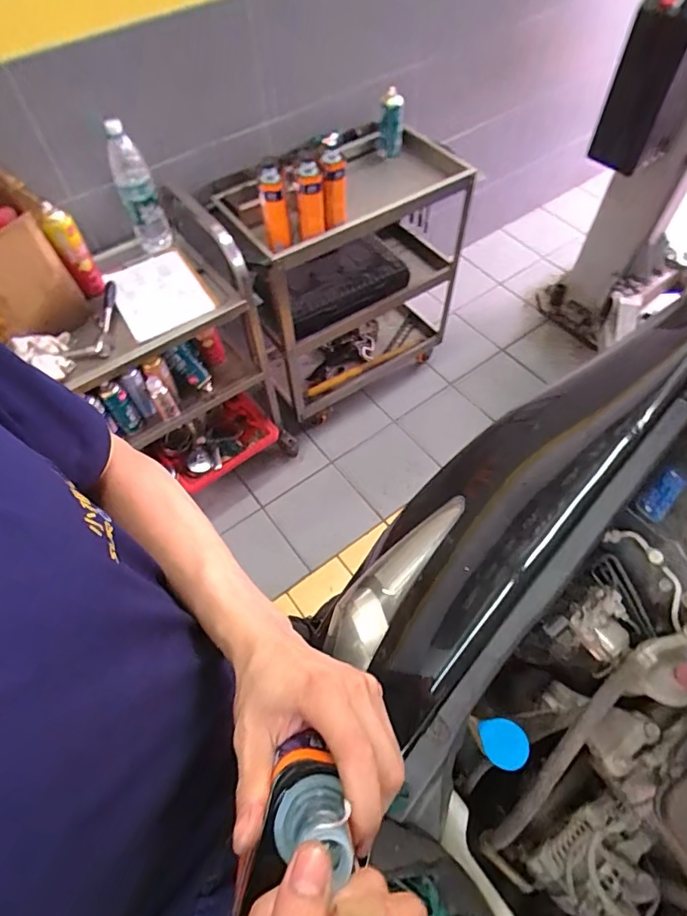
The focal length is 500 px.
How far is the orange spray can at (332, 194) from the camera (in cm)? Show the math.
Edges: (332, 149), (338, 226)
Real span ≈ 20.1 cm
Apparent span = √((338 − 332)² + (226 − 149)²) = 77 px
Distance = focal length × real span ÷ apparent span = 500 × 20.1 ÷ 77 = 130.5 cm
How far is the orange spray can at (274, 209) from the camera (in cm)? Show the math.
Edges: (267, 166), (279, 252)
Real span ≈ 21.8 cm
Apparent span = √((279 − 267)² + (252 − 166)²) = 87 px
Distance = focal length × real span ÷ apparent span = 500 × 21.8 ÷ 87 = 125.3 cm
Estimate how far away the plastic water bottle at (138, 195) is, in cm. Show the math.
Edges: (109, 118), (163, 252)
Real span ≈ 38.2 cm
Apparent span = √((163 − 109)² + (252 − 118)²) = 144 px
Distance = focal length × real span ÷ apparent span = 500 × 38.2 ÷ 144 = 132.6 cm
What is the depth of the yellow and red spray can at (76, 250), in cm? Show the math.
Edges: (41, 201), (102, 295)
Real span ≈ 27.5 cm
Apparent span = √((102 − 41)² + (295 − 201)²) = 112 px
Distance = focal length × real span ÷ apparent span = 500 × 27.5 ÷ 112 = 122.8 cm
